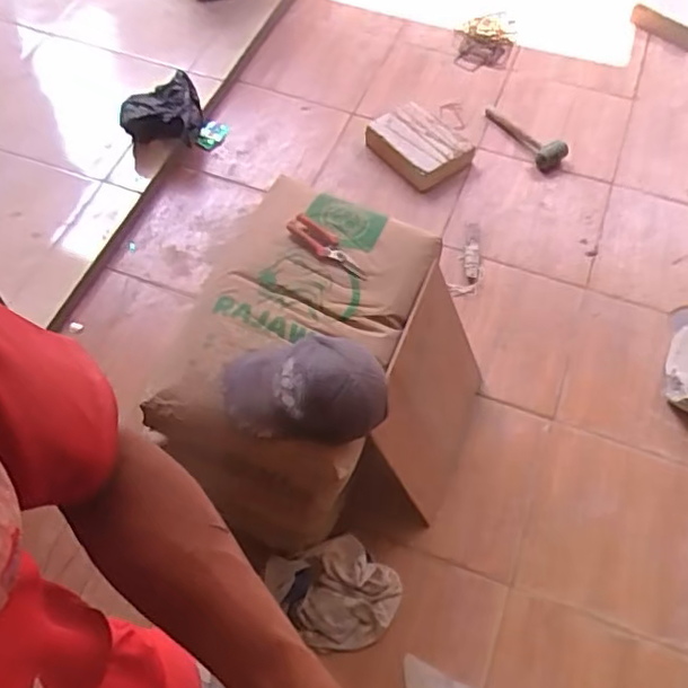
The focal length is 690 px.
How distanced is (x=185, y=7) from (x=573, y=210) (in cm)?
127.6

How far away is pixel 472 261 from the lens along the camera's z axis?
170.5cm

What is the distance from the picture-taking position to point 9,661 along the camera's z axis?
0.886 feet

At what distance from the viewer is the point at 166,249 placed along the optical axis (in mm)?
1674

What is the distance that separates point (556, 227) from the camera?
1725 millimetres

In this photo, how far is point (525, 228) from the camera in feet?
5.643

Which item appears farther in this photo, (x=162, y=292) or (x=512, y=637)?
(x=162, y=292)

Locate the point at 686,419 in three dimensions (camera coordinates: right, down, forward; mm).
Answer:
(734, 161, 1476)

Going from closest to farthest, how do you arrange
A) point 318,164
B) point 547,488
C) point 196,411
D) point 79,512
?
point 79,512 → point 196,411 → point 547,488 → point 318,164

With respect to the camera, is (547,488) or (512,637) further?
(547,488)

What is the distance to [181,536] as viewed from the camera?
42.8 centimetres

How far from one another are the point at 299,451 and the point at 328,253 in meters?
0.369

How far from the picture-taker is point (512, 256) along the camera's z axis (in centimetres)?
170.0

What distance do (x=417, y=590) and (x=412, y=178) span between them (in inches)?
40.06

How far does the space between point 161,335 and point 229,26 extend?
1025 millimetres

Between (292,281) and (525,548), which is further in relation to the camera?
(525,548)

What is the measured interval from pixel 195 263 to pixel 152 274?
10.5cm

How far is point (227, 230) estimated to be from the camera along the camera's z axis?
1.697 m

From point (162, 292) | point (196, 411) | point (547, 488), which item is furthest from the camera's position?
point (162, 292)

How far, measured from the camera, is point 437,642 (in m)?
1.285

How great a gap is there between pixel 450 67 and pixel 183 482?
181.5 cm

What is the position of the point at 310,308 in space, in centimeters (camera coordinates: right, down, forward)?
(-5.7, -6.1, 117.8)

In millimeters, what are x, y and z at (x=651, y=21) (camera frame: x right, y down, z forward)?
(936, -981, 2097)
